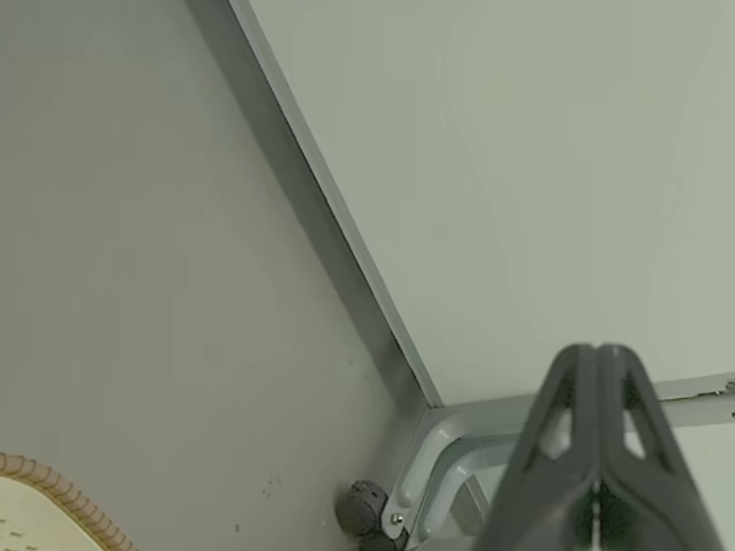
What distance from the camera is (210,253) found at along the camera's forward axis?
2.613ft

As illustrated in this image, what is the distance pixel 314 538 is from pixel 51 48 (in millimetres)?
545

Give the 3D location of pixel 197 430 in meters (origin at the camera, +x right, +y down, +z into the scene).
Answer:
(-0.154, 0.148, 0.731)

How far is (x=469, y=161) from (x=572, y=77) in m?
0.14

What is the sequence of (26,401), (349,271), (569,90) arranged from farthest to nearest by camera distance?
(349,271) → (569,90) → (26,401)

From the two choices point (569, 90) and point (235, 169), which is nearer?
point (569, 90)

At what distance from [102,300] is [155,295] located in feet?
0.18

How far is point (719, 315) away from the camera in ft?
2.47

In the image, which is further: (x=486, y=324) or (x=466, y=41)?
(x=486, y=324)

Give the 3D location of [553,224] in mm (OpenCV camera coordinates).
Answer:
(204, -59, 777)

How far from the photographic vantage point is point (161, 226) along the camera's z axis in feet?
2.46

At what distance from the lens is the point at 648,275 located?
0.76 meters

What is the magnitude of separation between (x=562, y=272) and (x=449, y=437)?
0.30m

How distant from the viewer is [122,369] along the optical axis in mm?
681

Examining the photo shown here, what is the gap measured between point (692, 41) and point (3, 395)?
0.64 meters

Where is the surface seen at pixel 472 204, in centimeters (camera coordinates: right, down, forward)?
(11.7, -8.0, 80.2)

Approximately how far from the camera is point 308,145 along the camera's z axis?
0.84 m

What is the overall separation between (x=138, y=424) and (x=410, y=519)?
37.1 cm

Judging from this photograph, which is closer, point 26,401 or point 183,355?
point 26,401

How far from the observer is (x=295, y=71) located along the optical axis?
2.641ft

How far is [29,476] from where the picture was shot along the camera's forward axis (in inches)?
16.78

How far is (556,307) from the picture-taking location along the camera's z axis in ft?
2.72

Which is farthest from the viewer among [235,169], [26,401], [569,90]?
[235,169]
